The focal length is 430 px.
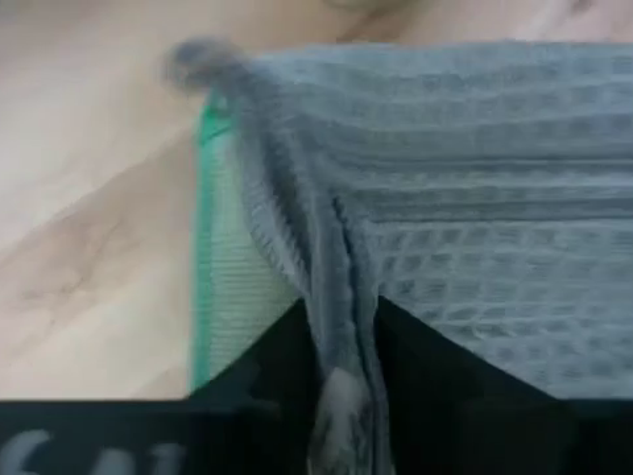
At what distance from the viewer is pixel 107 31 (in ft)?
0.620

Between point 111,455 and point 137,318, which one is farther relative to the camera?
point 137,318

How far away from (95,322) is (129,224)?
0.157 ft

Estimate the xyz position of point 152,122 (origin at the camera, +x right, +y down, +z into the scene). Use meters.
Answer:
(-0.076, -0.053, 0.193)

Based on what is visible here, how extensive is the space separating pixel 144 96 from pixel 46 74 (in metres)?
0.044

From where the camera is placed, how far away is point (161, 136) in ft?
0.637

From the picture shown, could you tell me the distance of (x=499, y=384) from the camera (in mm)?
63

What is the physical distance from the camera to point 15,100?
0.605 ft

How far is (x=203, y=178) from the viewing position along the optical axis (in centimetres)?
19.6

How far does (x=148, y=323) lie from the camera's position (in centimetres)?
19.5

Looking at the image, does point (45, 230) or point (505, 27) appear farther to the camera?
point (505, 27)

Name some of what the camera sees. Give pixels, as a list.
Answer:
- grey-green waffle towel [505, 210]

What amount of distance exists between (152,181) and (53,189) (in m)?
0.044

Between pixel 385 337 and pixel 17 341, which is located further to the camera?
pixel 17 341

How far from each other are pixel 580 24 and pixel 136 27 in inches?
8.63

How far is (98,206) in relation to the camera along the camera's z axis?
19.1 cm

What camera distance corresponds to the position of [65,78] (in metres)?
0.187

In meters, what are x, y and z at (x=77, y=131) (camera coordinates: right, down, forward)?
(-0.109, -0.048, 0.189)
